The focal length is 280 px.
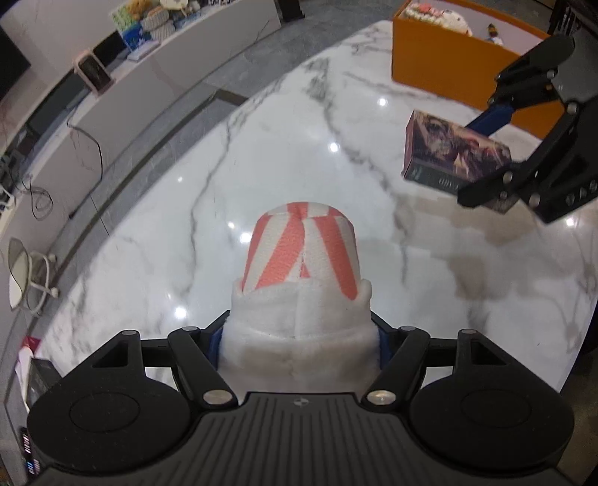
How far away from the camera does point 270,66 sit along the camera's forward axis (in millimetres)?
1102

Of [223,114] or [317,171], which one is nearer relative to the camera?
[317,171]

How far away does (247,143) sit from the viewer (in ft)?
1.209

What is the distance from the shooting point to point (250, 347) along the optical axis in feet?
0.321

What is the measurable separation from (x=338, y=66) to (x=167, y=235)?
1.276 feet

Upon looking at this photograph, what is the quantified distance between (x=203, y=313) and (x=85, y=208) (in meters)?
1.203

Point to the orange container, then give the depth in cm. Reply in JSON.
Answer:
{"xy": [448, 63], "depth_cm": 28.1}

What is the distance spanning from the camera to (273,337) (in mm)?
97

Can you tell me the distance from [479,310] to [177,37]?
1.467 m

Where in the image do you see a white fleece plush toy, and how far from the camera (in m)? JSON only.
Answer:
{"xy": [302, 261], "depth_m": 0.105}

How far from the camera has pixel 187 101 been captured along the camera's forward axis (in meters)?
1.129

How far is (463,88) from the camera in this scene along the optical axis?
0.996 ft

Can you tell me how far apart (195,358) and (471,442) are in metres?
0.079

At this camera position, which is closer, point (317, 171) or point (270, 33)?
point (317, 171)

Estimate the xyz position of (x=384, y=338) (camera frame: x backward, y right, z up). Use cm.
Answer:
(-11.1, 3.6, -3.8)

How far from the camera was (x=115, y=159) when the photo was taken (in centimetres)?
108.4

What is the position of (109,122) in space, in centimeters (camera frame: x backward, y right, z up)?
(-95.1, -87.1, 58.1)

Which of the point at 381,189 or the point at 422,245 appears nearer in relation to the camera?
the point at 422,245

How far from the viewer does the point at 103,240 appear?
91.5cm

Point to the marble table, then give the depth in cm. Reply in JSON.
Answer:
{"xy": [261, 149], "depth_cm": 35.8}
